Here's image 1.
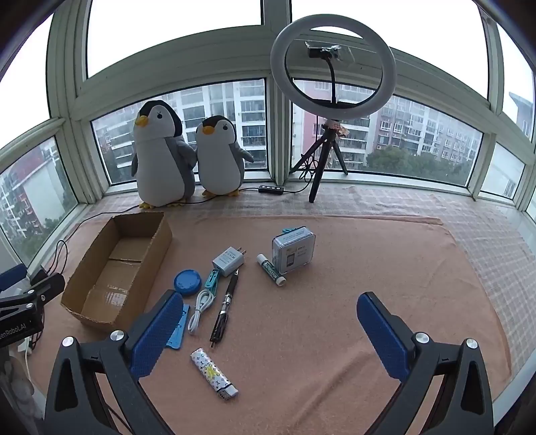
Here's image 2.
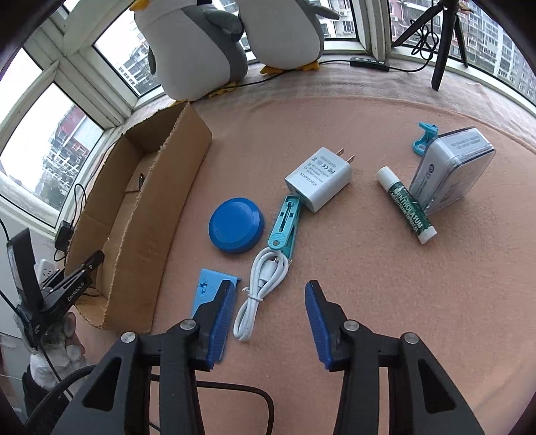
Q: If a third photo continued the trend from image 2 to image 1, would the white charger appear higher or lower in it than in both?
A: lower
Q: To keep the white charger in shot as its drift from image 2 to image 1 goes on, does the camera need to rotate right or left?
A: left
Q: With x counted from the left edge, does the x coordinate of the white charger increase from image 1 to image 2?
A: yes
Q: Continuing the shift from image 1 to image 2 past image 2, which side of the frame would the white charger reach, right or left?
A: right
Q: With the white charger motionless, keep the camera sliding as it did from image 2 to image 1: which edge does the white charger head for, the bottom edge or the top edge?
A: the bottom edge
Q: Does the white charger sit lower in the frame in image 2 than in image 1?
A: no
